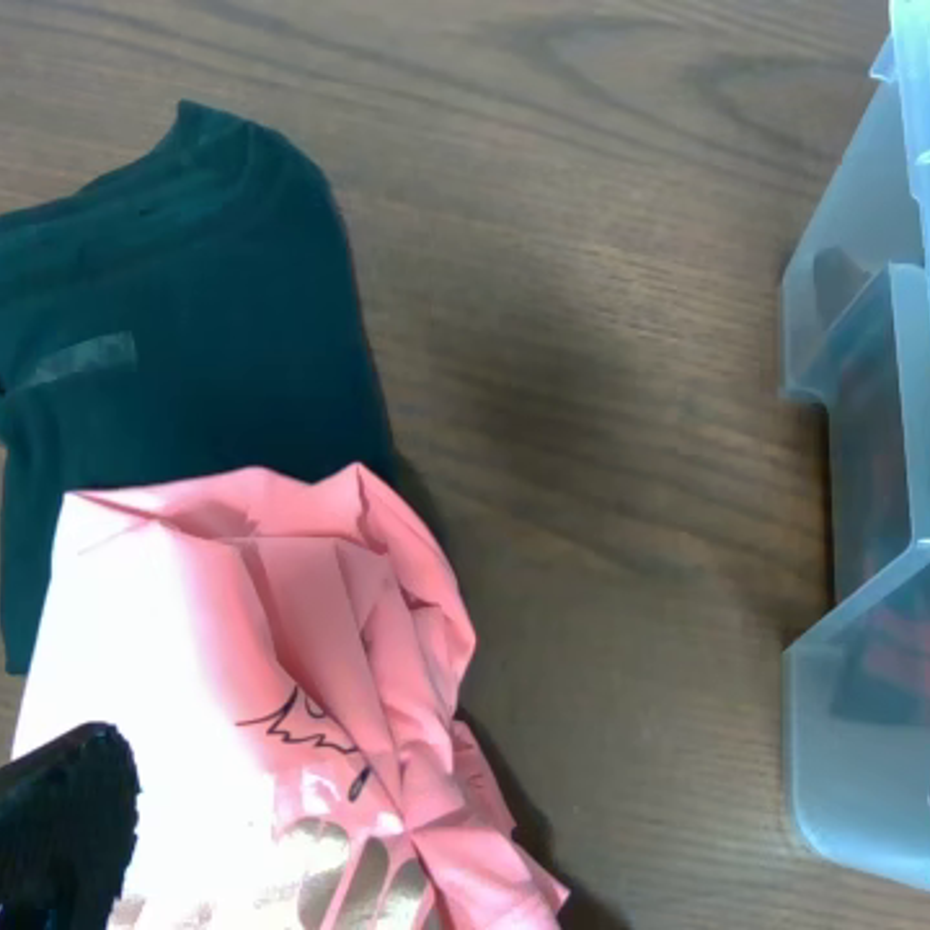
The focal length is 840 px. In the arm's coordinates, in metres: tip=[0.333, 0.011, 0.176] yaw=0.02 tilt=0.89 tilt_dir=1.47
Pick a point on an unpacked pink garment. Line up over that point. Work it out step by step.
Unpacked pink garment: pixel (257, 629)
Where the gripper would land: (433, 809)
Offset right in the picture ~ -0.048 m
Offset up in the picture ~ 0.041 m
Picture right, in the arm's axes = (cos(yaw), sin(yaw)) = (cos(0.02), sin(0.02)) = (1.000, 0.020)
Picture up, in the arm's axes = (-sin(yaw), cos(yaw)) = (-0.020, 1.000)
Move = offset right * picture right + offset up * picture up = -0.048 * (1.000, 0.020) + 0.041 * (-0.020, 1.000) = (-0.049, 0.040) m
Target = tip + move = (0.333, 0.011) + (-0.049, 0.040) = (0.284, 0.051) m
Distance to move = sqrt((-0.049)**2 + 0.040**2) = 0.063 m
Already lined up (within 0.02 m)? 0.063 >= 0.02, so no
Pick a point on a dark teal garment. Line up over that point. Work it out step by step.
Dark teal garment: pixel (145, 313)
Where the gripper would land: (433, 809)
Offset right in the picture ~ -0.104 m
Offset up in the picture ~ 0.155 m
Picture right, in the arm's axes = (cos(yaw), sin(yaw)) = (cos(0.02), sin(0.02)) = (1.000, 0.020)
Picture up, in the arm's axes = (-sin(yaw), cos(yaw)) = (-0.020, 1.000)
Move = offset right * picture right + offset up * picture up = -0.104 * (1.000, 0.020) + 0.155 * (-0.020, 1.000) = (-0.107, 0.153) m
Target = tip + move = (0.333, 0.011) + (-0.107, 0.153) = (0.226, 0.164) m
Distance to move = sqrt((-0.107)**2 + 0.153**2) = 0.187 m
Already lined up (within 0.02 m)? 0.187 >= 0.02, so no
